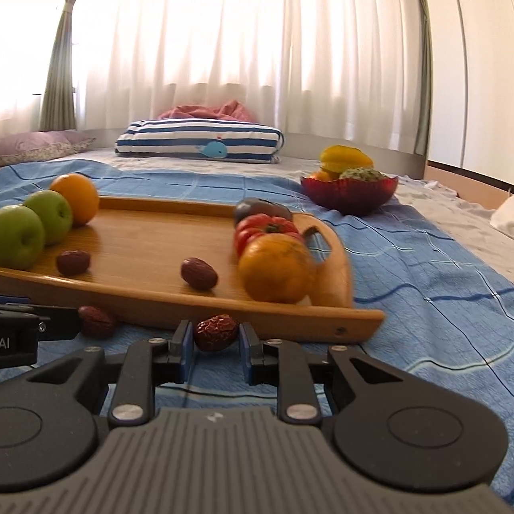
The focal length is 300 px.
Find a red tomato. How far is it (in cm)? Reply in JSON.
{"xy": [254, 226], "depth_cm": 26.2}
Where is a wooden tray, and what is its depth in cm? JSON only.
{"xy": [138, 243], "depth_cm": 30.7}
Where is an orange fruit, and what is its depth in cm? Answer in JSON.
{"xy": [76, 188], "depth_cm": 31.0}
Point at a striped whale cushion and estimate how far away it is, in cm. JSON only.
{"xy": [238, 141], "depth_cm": 112.2}
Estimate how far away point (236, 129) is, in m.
1.13
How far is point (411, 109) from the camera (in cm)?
137.5
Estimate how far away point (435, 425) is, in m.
0.04
